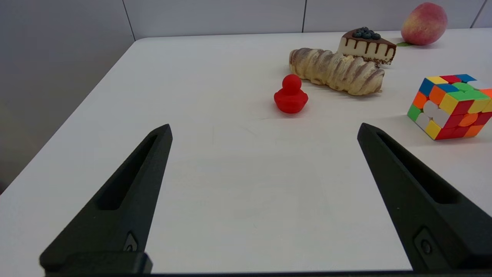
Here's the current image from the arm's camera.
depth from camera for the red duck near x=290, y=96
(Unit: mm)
331 millimeters.
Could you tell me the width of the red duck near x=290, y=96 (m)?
0.038 meters.
